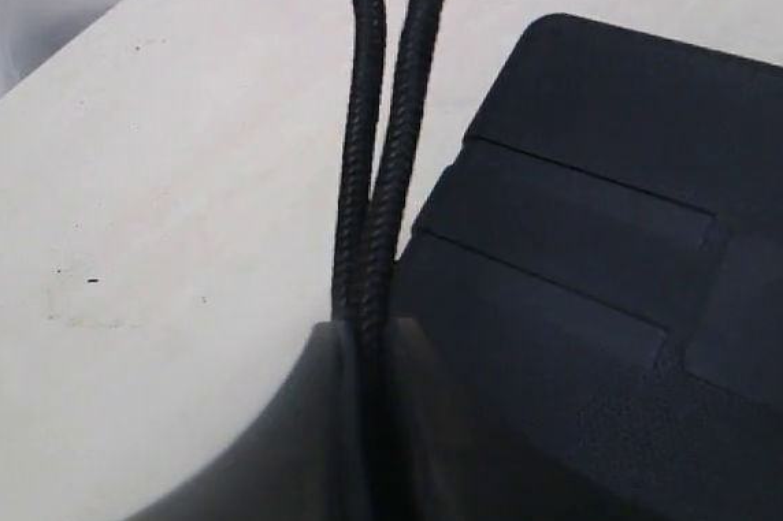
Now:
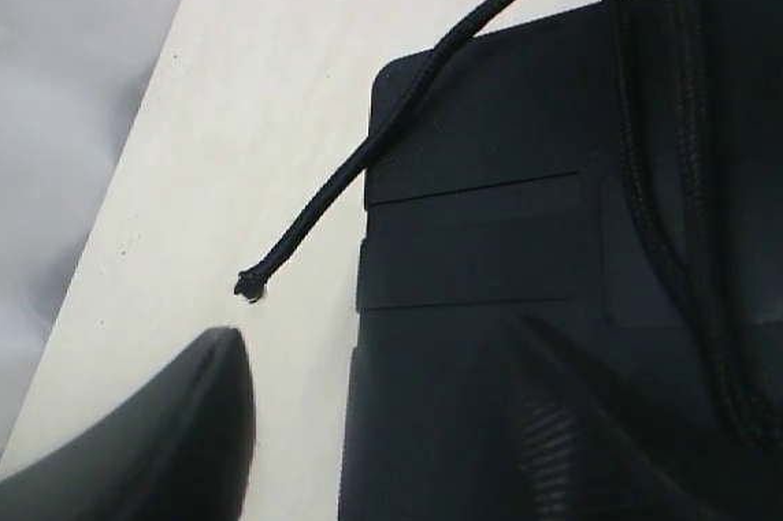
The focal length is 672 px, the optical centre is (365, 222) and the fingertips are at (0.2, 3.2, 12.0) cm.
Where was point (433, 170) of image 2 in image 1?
[558, 138]
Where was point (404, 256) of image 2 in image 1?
[490, 202]
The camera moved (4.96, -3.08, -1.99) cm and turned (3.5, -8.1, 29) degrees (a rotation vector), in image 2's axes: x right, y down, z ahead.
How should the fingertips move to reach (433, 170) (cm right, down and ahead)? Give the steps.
In image 1: (558, 138)
Lens distortion: small
With the camera's turn undone = (558, 138) rotated by (-3.5, 8.1, -29) degrees = (601, 65)
Disparity in x = 601 - 433 = 168 px
Pixels from centre = 601 - 365 = 236 px
Depth = (focal length × move right - pixels from centre × move ahead) / disparity = (672 × 4.96 - 236 × (-1.99)) / 168 = (3333.12 - (-469.64)) / 168 = 3802.76 / 168 = 22.6 cm
Right of the camera = (x - centre x) × depth / focal length = (433 - 365) × 22.6 / 672 = 2.3 cm
Down from the camera = (y - centre y) × depth / focal length = (170 - 222) × 22.6 / 672 = -1.7 cm
From the fingertips = (right, down, depth) - fingertips = (2.3, -1.7, 22.6) - (0.2, 3.2, 12.0) = (2.1, -4.9, 10.6) cm
Between the fingers? no
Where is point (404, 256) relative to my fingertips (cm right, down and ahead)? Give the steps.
In image 1: (490, 202)
Lens distortion: small
With the camera's turn undone = (490, 202) rotated by (-3.5, 8.1, -29) degrees = (571, 157)
Disparity in x = 571 - 404 = 167 px
Pixels from centre = 571 - 365 = 206 px
Depth = (focal length × move right - pixels from centre × move ahead) / disparity = (672 × 4.96 - 206 × (-1.99)) / 167 = (3333.12 - (-409.94)) / 167 = 3743.06 / 167 = 22.4 cm
Right of the camera = (x - centre x) × depth / focal length = (404 - 365) × 22.4 / 672 = 1.3 cm
Down from the camera = (y - centre y) × depth / focal length = (256 - 222) × 22.4 / 672 = 1.1 cm
From the fingertips = (right, down, depth) - fingertips = (1.3, 1.1, 22.4) - (0.2, 3.2, 12.0) = (1.1, -2.1, 10.4) cm
Between the fingers? no
